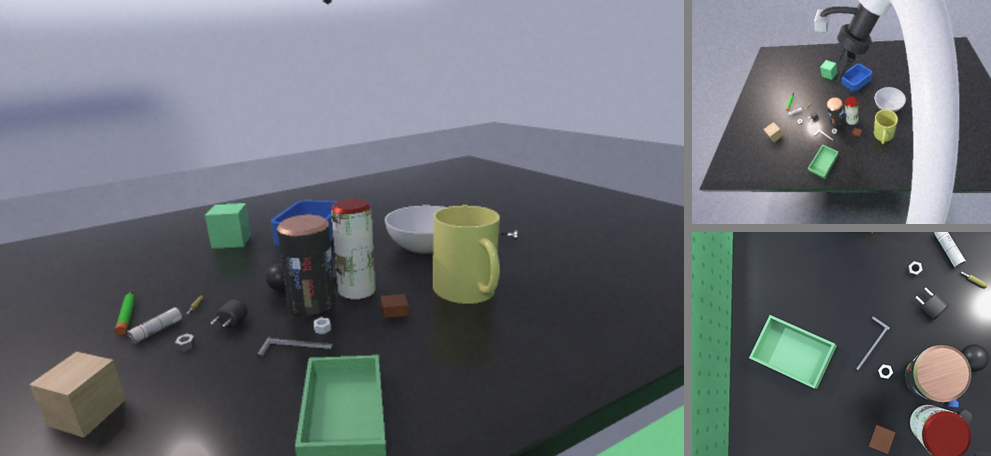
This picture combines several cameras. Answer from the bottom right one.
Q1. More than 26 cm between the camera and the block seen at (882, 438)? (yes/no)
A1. Yes.

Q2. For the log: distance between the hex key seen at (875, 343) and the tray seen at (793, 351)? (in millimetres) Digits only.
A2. 130

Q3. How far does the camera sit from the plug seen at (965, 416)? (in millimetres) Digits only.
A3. 466

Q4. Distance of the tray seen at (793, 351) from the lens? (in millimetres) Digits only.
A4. 513

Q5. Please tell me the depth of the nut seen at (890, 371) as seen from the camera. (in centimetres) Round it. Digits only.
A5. 49

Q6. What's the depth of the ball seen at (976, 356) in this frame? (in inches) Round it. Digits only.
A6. 18

